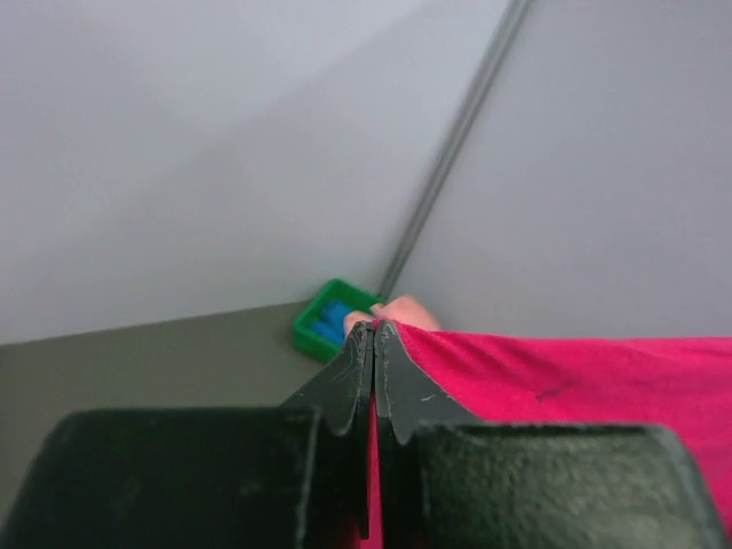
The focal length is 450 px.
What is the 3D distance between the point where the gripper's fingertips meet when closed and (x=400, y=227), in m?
1.02

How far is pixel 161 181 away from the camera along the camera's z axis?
0.71m

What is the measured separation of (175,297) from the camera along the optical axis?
2.849 ft

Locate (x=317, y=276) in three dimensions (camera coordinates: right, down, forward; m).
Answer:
(-0.132, 0.002, 1.083)

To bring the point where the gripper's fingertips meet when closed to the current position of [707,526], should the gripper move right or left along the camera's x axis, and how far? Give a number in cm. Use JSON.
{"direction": "right", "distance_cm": 2.1}

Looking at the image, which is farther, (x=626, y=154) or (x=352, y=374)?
(x=626, y=154)

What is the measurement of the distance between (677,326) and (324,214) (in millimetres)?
703

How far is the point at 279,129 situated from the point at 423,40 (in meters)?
0.32

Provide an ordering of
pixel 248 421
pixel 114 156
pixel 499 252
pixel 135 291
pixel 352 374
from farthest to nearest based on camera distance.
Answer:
pixel 499 252 > pixel 135 291 > pixel 114 156 > pixel 352 374 > pixel 248 421

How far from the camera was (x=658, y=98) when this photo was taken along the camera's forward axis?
76.9cm

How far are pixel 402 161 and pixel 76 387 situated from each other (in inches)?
29.75

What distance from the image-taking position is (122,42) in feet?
1.85

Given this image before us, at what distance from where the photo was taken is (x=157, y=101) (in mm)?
631

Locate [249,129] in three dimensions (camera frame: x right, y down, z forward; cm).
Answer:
(-20.3, -24.2, 74.2)

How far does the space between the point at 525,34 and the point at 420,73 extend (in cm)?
25.0

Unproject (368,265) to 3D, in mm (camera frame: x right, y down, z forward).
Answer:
(-8, -25, 1184)

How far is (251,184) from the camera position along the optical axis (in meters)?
0.81

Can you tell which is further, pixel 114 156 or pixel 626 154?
pixel 626 154

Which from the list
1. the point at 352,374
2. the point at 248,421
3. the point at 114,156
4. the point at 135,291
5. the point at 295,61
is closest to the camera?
the point at 248,421

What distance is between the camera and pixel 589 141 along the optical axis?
2.810 ft

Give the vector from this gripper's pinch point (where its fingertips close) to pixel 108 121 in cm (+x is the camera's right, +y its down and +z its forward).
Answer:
(-36.5, -23.1, 46.1)

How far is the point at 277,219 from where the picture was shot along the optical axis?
89.9 cm

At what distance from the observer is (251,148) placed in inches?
30.05

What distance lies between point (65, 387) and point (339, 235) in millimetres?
596

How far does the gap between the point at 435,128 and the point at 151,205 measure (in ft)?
2.01

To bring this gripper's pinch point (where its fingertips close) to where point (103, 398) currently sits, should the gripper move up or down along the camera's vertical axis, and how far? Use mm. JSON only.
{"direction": "down", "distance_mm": 174}

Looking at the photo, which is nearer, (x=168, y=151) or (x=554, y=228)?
(x=168, y=151)
